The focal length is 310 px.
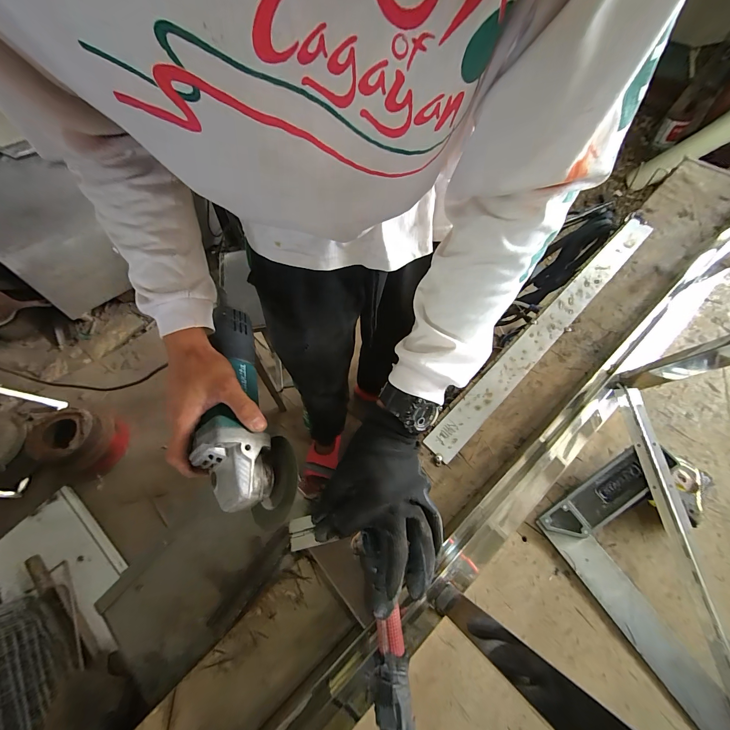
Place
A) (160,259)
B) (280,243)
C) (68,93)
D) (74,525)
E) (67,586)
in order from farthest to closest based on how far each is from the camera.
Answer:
(74,525) > (67,586) > (280,243) > (160,259) > (68,93)

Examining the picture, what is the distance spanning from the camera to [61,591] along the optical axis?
3.001 feet

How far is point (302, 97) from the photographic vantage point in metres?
0.196

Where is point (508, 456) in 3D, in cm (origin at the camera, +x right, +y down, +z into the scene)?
(20.3, 12.9, 43.9)

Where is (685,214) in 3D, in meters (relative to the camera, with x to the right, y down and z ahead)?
(0.704, -0.330, 0.681)

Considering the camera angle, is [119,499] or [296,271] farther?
[119,499]

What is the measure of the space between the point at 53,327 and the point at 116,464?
748mm

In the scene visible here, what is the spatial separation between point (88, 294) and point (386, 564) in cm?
162.6

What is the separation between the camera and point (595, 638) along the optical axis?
13.61 inches

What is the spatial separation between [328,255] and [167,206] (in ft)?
0.600

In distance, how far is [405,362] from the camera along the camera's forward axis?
1.045 feet

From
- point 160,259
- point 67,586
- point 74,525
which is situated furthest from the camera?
point 74,525

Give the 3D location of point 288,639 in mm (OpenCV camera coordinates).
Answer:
(-84, 301, 340)

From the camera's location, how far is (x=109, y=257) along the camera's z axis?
1276 millimetres

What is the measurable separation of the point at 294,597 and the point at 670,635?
42.1cm

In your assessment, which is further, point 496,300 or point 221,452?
point 221,452

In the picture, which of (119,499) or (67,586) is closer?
(67,586)

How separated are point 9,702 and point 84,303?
4.098 feet

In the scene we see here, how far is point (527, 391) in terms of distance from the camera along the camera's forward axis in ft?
1.603

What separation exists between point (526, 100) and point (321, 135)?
130mm

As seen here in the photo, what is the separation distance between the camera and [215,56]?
6.83 inches

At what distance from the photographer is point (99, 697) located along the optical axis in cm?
77.9

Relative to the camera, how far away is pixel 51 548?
971mm
